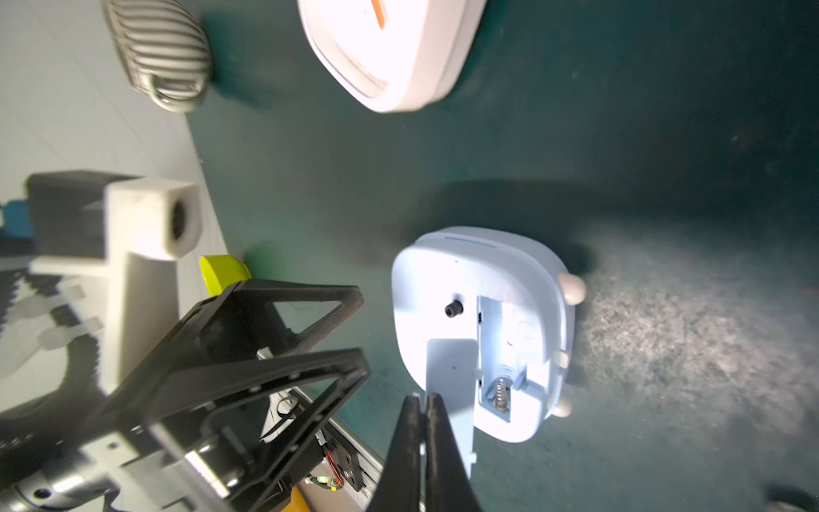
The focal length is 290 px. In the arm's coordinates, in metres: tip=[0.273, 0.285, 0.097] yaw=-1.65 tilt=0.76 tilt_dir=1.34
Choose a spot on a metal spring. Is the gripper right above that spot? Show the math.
Metal spring: pixel (501, 395)
Spot straight below the gripper: (495, 340)
Gap right in the picture ~ 0.006 m
Gap up in the picture ~ -0.027 m
Picture right, in the arm's axes = (cos(yaw), sin(yaw)) = (cos(-1.65), sin(-1.65)) = (-0.079, -0.997)
Picture up, in the arm's axes = (-sin(yaw), cos(yaw)) = (0.997, -0.079)
Move = gap right * picture right + gap up * picture up = 0.006 * (-0.079, -0.997) + (-0.027) * (0.997, -0.079) = (-0.027, -0.004) m
New position = tip + move = (0.273, 0.285) + (-0.027, -0.004) = (0.246, 0.281) m
Distance to move = sqrt((-0.027)**2 + (-0.004)**2) = 0.027 m
Lined up (within 0.02 m)? 0.027 >= 0.02, so no
